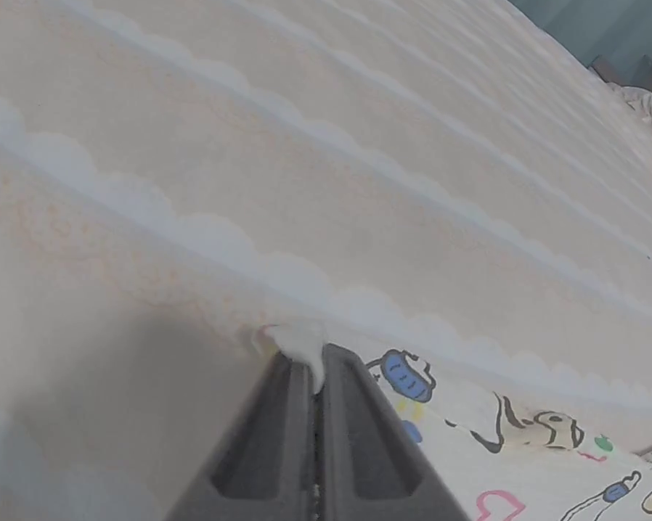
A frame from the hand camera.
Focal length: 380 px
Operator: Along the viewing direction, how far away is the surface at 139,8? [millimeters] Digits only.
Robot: 143
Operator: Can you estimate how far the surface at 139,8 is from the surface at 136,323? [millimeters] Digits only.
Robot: 151
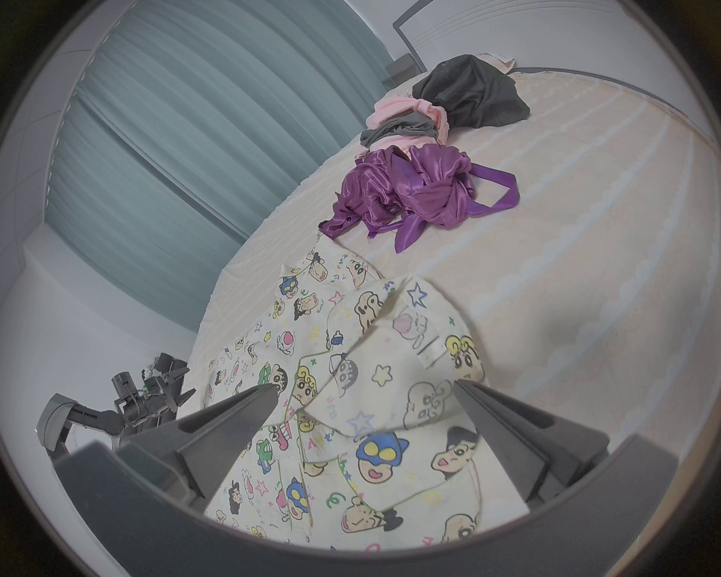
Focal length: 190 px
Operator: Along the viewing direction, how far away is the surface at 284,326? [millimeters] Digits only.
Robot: 330
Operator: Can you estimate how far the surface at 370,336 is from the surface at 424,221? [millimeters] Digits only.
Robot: 164
